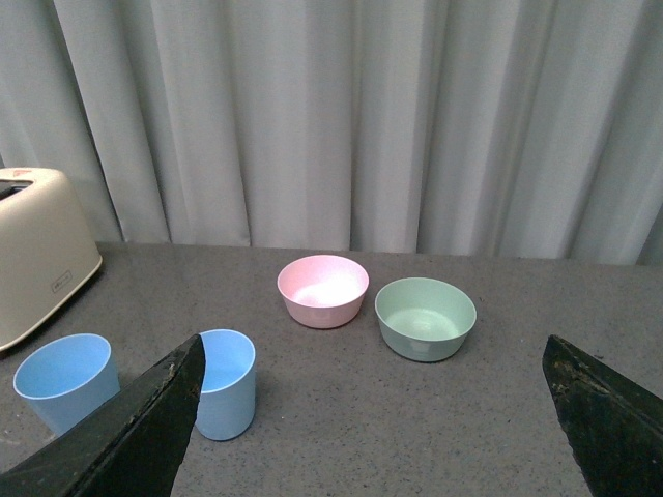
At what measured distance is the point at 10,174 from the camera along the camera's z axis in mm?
557

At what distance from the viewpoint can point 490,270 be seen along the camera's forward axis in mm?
646

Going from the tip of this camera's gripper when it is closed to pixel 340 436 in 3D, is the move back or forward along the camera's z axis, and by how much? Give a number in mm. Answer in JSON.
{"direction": "forward", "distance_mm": 293}

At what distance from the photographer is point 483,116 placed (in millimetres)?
589

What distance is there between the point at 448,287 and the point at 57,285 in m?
0.515

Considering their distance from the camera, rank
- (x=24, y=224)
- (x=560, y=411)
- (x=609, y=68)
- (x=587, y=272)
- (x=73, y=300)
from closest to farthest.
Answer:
(x=560, y=411) → (x=24, y=224) → (x=609, y=68) → (x=73, y=300) → (x=587, y=272)

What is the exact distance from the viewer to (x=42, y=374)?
1.235 ft

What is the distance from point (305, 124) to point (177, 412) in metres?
0.549

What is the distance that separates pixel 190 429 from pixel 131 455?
0.072 ft

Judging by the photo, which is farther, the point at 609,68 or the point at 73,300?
the point at 73,300

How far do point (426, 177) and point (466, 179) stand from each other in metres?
0.062

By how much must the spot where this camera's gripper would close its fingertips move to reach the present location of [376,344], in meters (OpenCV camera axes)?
(0.046, 0.088, 0.402)

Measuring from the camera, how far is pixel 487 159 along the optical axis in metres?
0.615

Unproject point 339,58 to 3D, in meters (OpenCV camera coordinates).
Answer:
(0.009, -0.261, 0.549)

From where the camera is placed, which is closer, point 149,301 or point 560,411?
point 560,411

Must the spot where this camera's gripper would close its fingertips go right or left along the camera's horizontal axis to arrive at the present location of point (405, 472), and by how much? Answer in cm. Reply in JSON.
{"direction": "right", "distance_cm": 5.7}

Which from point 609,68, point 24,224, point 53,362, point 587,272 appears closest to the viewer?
point 53,362

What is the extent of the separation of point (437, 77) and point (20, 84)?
0.583m

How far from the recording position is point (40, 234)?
51.6cm

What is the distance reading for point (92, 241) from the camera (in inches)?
24.25

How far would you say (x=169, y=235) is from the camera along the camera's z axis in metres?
0.730

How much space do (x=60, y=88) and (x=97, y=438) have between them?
2.226 ft

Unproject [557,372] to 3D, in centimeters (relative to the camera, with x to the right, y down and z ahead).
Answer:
(5.2, 2.7, 9.3)

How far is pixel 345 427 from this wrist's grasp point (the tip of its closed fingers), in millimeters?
336

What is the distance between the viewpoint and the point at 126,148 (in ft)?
2.007

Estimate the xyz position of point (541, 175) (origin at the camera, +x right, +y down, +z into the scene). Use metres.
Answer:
(0.330, -0.123, 0.647)
